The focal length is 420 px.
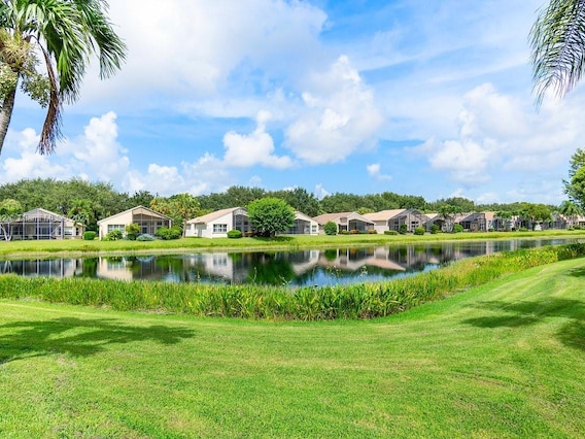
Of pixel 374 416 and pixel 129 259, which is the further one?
pixel 129 259

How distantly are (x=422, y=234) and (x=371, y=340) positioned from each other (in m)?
69.8

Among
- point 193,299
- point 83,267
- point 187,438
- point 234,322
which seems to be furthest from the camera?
point 83,267

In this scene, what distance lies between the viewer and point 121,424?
161 inches

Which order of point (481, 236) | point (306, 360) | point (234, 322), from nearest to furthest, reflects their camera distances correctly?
point (306, 360), point (234, 322), point (481, 236)

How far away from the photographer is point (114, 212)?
2952 inches

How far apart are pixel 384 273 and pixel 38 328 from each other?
23.0 metres

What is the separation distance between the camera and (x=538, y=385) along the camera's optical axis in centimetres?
525

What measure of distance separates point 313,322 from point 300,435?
7.39m

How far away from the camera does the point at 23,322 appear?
326 inches

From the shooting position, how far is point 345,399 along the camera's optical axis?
4849 millimetres

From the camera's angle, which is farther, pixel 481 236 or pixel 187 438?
pixel 481 236

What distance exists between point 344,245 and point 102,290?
44.9 metres

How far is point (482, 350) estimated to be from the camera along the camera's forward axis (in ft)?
21.9

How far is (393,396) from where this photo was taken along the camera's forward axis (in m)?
4.94

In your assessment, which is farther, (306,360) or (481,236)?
(481,236)

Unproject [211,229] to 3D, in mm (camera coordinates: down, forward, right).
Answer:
(1463, 62158, -12095)

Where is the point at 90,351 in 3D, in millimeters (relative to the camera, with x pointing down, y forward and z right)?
(1975, 6196, -3020)

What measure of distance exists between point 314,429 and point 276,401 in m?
0.71

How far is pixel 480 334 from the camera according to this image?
7.76 meters

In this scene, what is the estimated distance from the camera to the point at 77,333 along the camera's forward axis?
291 inches

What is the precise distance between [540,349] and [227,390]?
490 centimetres

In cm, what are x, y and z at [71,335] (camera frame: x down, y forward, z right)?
(201, 721, -383)
